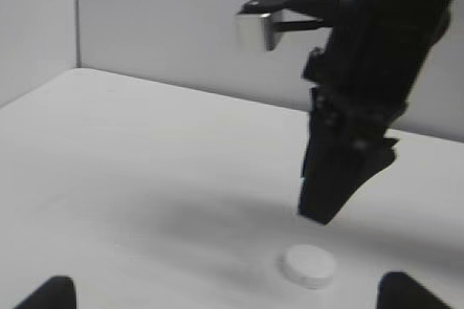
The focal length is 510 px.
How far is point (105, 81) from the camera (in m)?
0.70
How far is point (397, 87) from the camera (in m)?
0.30
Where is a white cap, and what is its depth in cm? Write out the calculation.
Pixel: (307, 265)
Opposite edges: (285, 254), (331, 277)
Size in the image = sqrt((331 - 285)^2 + (277 - 254)^2) = 51 px
Real size ≈ 3.9 cm
Distance = focal length * real size / size in the image = 510 * 3.9 / 51 = 39.0 cm
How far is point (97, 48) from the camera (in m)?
0.75
